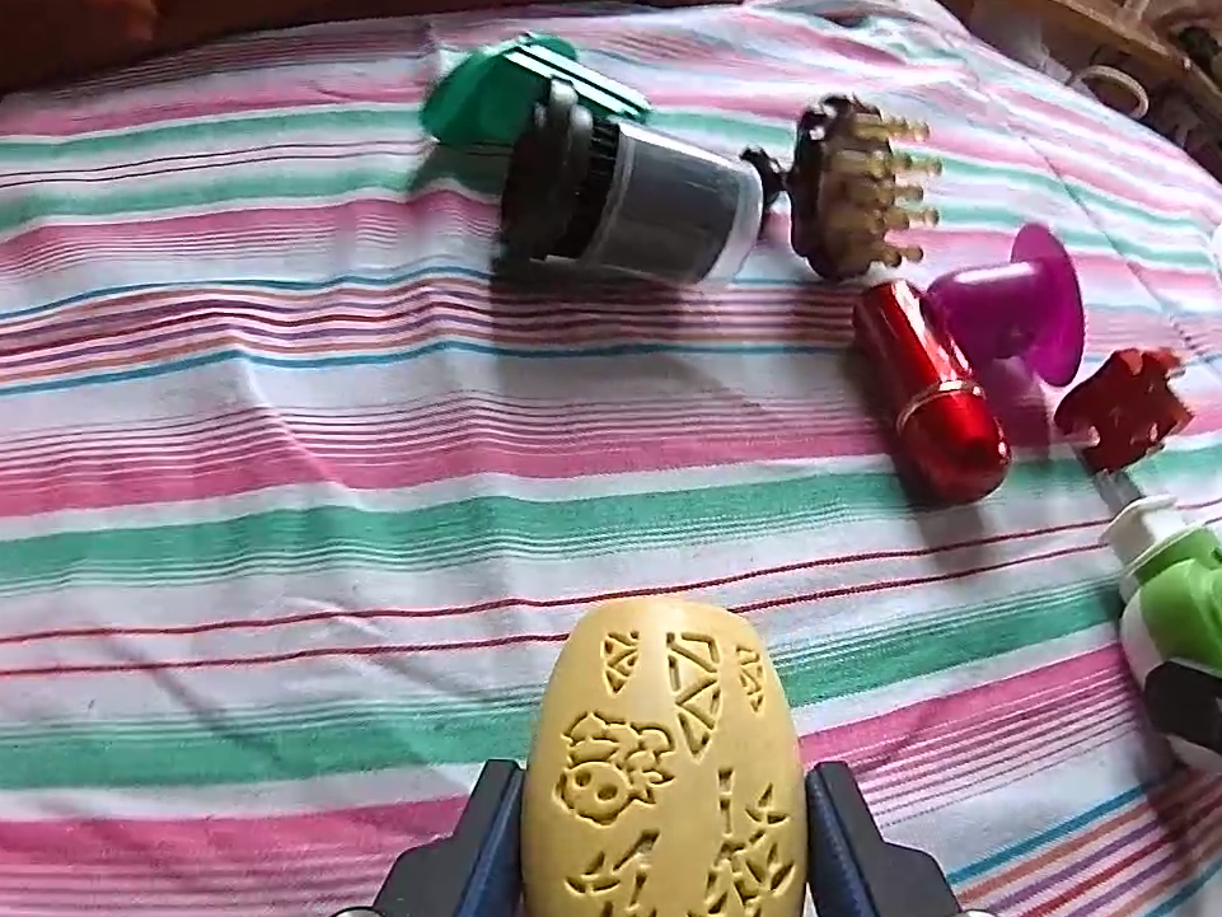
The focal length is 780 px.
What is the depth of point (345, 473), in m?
0.159
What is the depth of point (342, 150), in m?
0.220
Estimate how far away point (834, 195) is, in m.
0.211
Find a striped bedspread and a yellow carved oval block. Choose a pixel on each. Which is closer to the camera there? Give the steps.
Striped bedspread: at (200, 497), depth ~ 14.7 cm
Yellow carved oval block: at (660, 841), depth ~ 9.8 cm
Depths: 9.8 < 14.7
Closer to the camera: yellow carved oval block
